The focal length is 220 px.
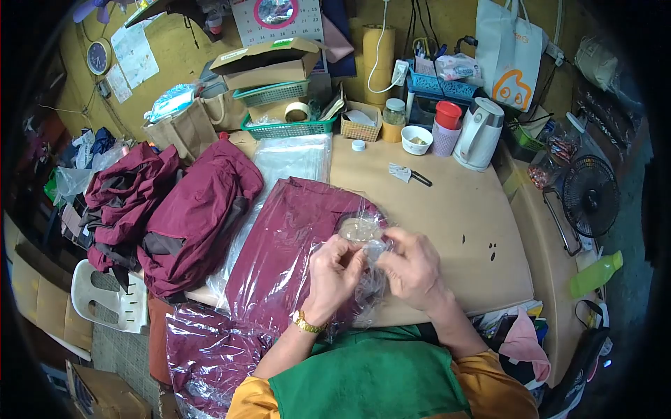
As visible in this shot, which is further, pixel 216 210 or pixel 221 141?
pixel 221 141

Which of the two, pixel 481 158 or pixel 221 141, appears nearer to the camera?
pixel 481 158

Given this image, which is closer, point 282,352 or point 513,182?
point 282,352

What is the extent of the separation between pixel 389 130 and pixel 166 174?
2.370 feet

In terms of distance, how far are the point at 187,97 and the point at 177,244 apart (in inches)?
20.95

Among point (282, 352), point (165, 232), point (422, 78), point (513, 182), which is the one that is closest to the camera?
point (282, 352)

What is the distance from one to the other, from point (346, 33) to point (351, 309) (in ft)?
2.621

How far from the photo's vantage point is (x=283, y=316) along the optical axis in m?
0.373

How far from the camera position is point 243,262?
440 mm

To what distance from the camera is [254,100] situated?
23.15 inches

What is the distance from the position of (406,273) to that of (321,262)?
0.115 meters

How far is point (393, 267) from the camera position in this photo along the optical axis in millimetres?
266

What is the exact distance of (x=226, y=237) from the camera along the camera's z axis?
473 millimetres

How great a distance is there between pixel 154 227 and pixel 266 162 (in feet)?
1.302

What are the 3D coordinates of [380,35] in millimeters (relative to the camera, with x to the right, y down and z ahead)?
(137, -508, 445)

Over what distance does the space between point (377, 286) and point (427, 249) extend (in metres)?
0.123

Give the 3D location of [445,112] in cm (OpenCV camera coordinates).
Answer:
(32.4, -28.8, 50.3)

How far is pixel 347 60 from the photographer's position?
2.084 ft

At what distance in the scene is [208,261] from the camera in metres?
0.422

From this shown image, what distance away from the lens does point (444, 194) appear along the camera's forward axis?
1.761 feet

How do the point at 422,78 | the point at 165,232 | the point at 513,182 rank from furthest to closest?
the point at 513,182 > the point at 422,78 > the point at 165,232

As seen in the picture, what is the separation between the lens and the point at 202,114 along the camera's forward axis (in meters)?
0.606

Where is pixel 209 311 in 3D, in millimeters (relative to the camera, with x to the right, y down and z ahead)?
(-397, 318, 555)
